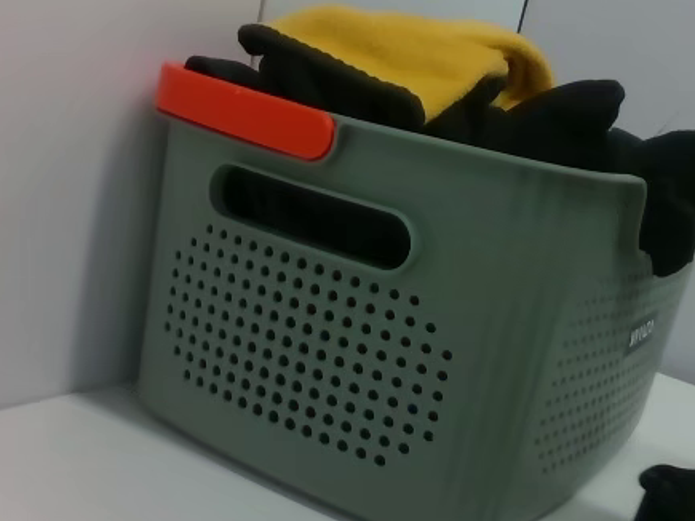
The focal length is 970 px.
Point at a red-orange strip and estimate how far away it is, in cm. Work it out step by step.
Position in the image: (285, 127)
Endpoints: (237, 137), (252, 89)
Size in pixels = sqrt((252 - 237)**2 + (137 - 89)**2) = 50 px
Actual size ~ 2.4 cm
Depth = focal length * actual size / size in pixels = 970 * 2.4 / 50 = 46.6 cm
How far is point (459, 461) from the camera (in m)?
0.454
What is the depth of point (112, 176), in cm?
52.8
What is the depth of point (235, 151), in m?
0.476
